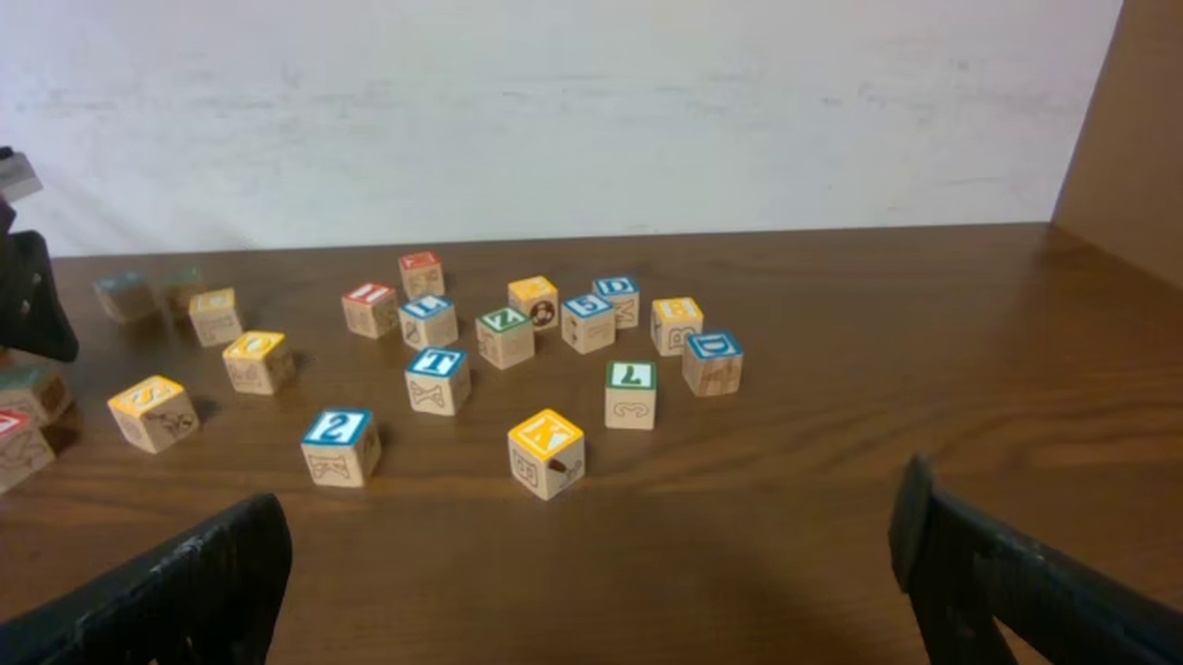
[request] what's the real distance the plain yellow-faced cube at <675, 320> to the block at <548, 462>
[reply] 16.0 cm
[request] Tell me if the plain yellow-faced cube at <675, 320> is wider than 2 cm. Yes or no?
[reply] yes
[request] How wide do my fingers need to spread to hold the block at <548, 462>?
[reply] 4.3 cm
[request] which one closer to camera, the block at <548, 462> or the plain yellow-faced cube at <675, 320>?
[reply] the block
